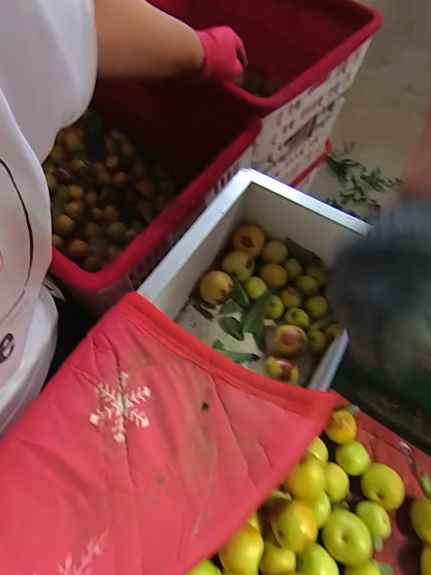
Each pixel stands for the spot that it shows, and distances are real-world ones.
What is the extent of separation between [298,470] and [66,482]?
0.200 m

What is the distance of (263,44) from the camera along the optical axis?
73.7 cm

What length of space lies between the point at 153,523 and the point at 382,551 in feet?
0.789

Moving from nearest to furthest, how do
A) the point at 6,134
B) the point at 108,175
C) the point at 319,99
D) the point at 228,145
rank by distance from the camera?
the point at 6,134
the point at 228,145
the point at 319,99
the point at 108,175

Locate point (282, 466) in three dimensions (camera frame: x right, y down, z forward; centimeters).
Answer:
(5.7, 15.2, 29.4)

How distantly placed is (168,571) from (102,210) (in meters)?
0.579

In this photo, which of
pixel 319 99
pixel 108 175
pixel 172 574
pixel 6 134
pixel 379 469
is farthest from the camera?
pixel 108 175

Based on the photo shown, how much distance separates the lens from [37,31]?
21.3cm

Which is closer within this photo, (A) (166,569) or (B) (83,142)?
(A) (166,569)

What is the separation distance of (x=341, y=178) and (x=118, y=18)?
1358 millimetres

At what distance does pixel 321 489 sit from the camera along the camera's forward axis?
1.042 feet

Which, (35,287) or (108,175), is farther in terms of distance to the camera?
(108,175)

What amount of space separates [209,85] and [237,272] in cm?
24.5

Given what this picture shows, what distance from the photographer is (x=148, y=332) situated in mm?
324

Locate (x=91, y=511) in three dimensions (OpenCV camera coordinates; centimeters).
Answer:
(-9.3, 16.7, 25.7)

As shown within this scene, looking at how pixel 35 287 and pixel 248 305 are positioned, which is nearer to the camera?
pixel 35 287

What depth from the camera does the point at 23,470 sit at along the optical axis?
254 mm

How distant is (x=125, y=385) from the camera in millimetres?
300

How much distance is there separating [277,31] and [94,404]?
75.4 cm

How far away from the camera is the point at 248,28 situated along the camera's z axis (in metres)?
0.715

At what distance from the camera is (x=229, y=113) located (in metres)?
0.462

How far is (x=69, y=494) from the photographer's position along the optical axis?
25.8 cm

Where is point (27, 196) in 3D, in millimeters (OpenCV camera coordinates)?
(-117, -56, 215)
